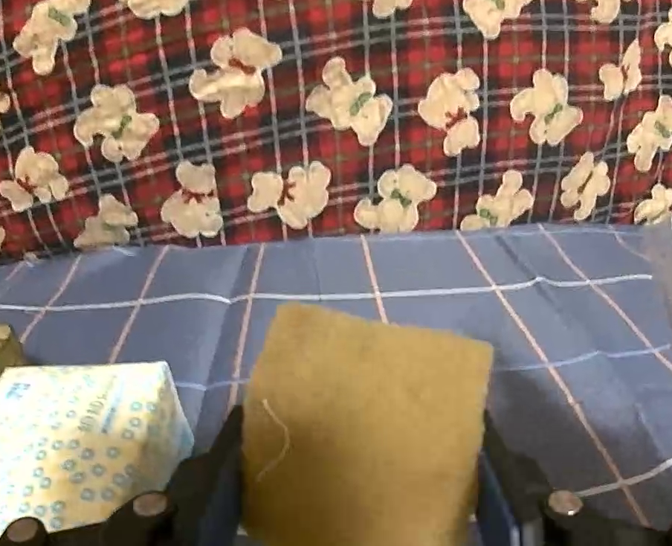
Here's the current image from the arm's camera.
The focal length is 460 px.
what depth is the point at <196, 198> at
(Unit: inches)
15.6
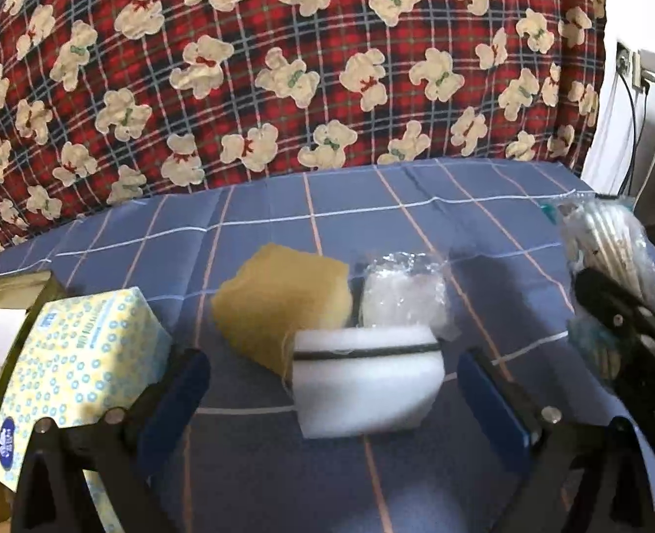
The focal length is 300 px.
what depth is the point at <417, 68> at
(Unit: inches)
11.8
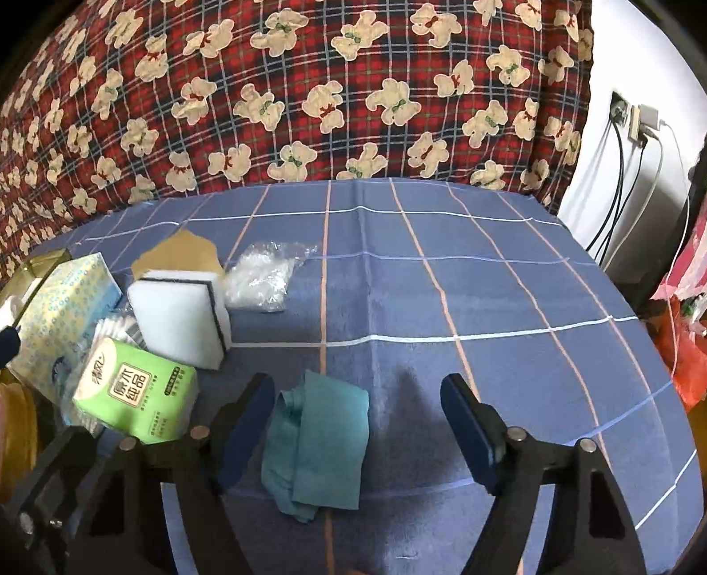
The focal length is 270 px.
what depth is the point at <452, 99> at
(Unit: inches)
12.0
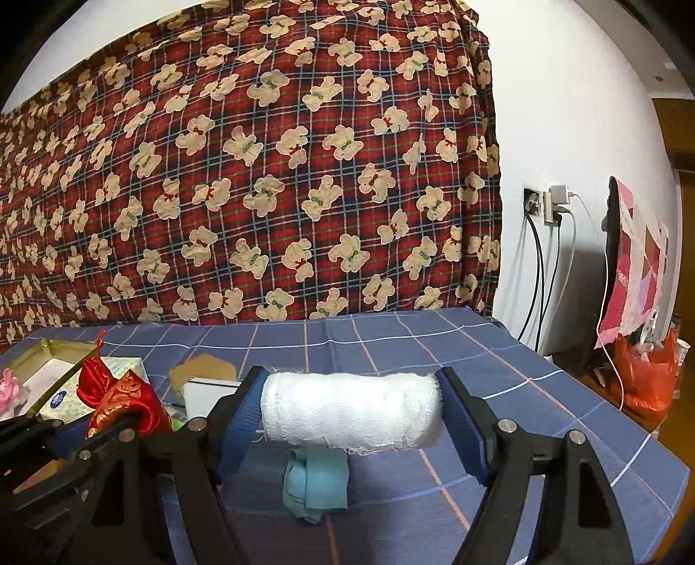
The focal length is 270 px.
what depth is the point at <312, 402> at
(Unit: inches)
3.9
